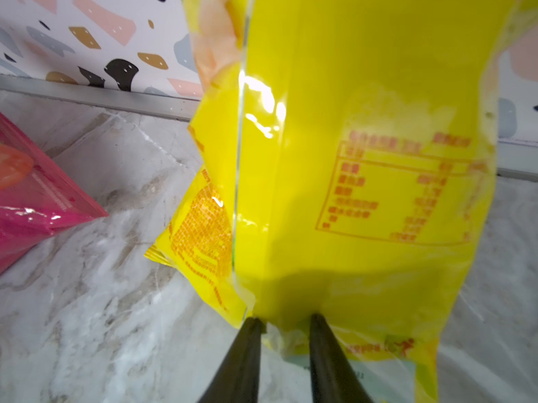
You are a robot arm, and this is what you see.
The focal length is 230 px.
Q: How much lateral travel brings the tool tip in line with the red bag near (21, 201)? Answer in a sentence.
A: For the fingers to line up with the red bag near (21, 201), the hand should shift 154 mm to the left.
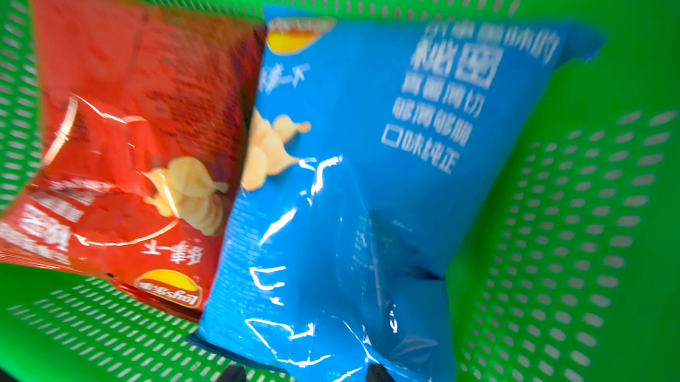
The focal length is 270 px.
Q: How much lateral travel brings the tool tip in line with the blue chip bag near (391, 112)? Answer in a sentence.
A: For the fingers to line up with the blue chip bag near (391, 112), the hand should shift 35 mm to the right.
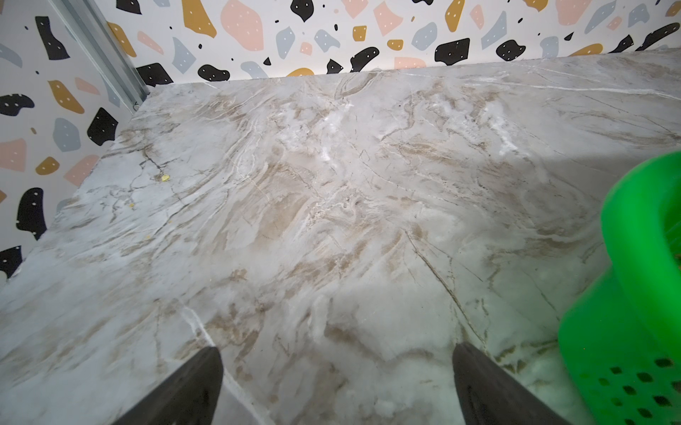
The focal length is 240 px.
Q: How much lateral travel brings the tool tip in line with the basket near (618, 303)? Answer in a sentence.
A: For the fingers to line up with the basket near (618, 303), the hand should shift 117 mm to the right.
